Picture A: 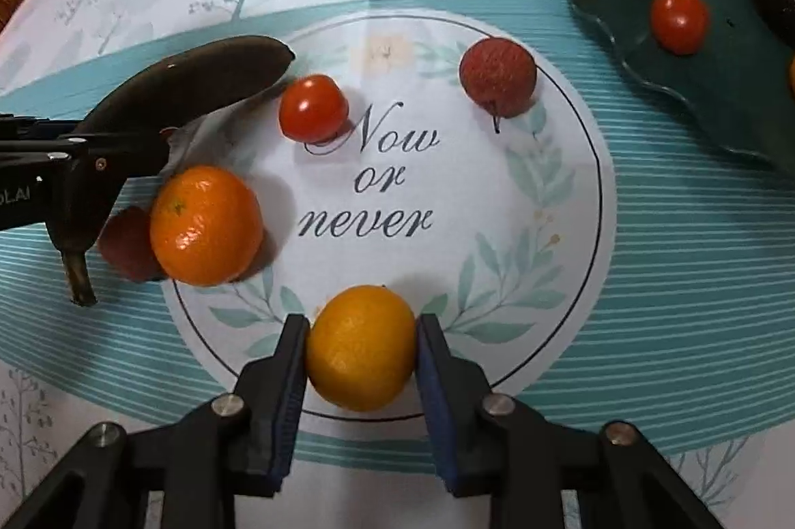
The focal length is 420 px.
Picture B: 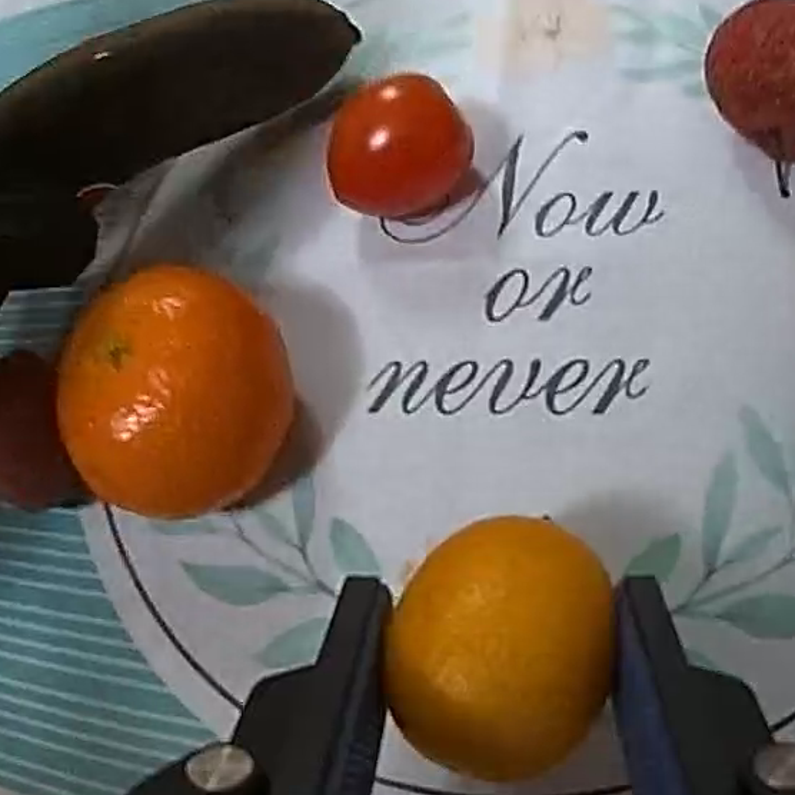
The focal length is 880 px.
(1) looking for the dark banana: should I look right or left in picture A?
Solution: left
